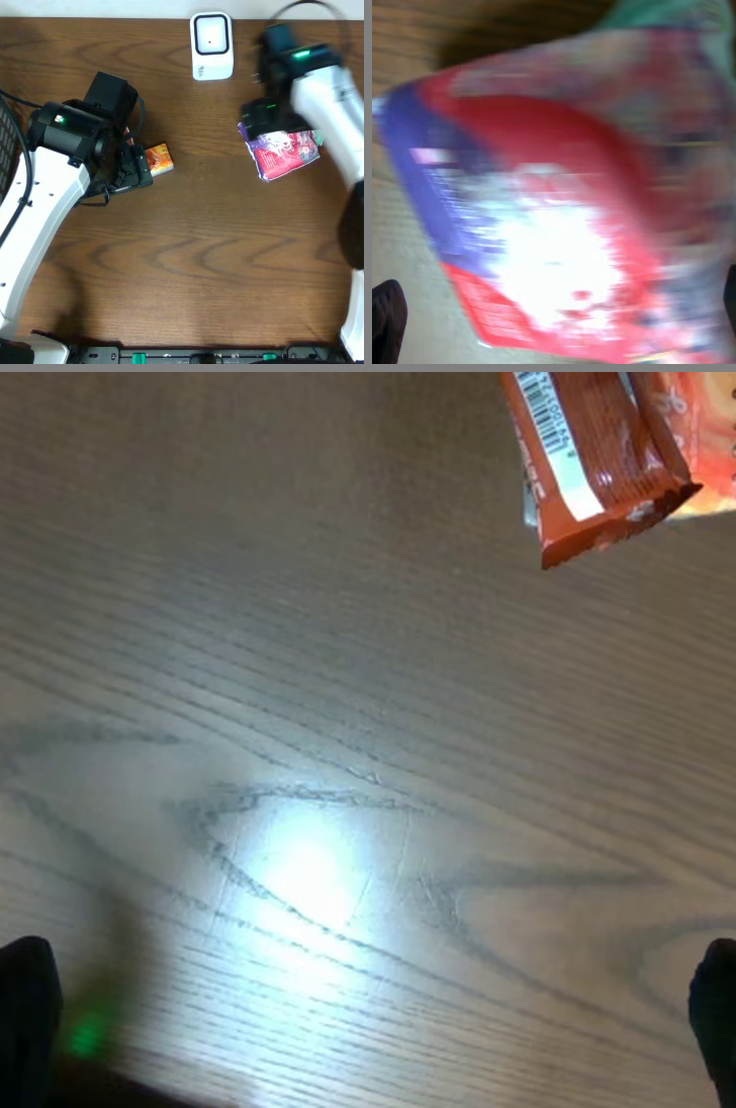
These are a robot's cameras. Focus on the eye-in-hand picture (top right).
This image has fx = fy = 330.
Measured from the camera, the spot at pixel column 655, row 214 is 10.2 cm away.
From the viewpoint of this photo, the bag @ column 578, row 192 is 10.0 cm away.
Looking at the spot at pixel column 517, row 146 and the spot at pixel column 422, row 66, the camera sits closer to the spot at pixel column 517, row 146.
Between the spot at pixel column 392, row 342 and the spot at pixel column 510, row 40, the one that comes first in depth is the spot at pixel column 392, row 342.
